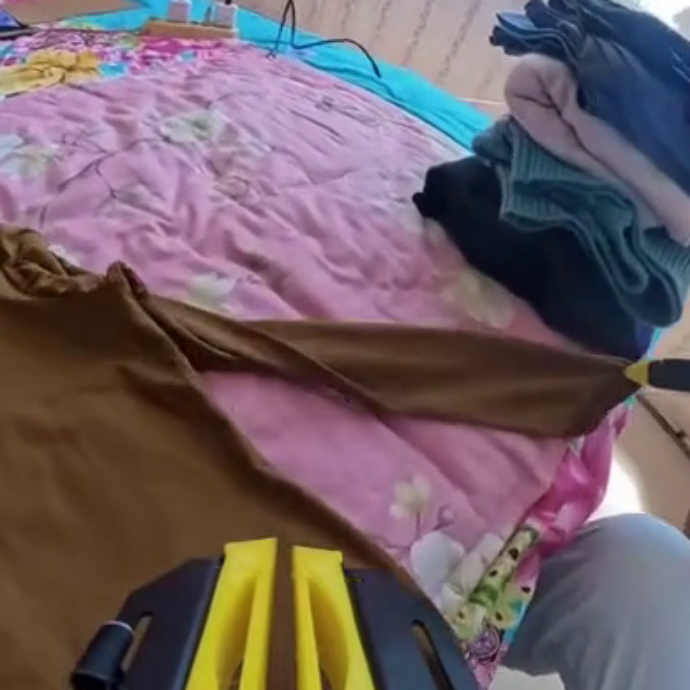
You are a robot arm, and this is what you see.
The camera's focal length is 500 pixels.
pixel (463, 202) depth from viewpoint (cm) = 56.5
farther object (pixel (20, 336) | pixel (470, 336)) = pixel (470, 336)
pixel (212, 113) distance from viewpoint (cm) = 66.7
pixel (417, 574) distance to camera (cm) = 31.3
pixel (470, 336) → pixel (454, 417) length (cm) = 9.6
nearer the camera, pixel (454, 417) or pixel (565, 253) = pixel (454, 417)
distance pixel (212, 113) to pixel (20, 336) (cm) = 45.1
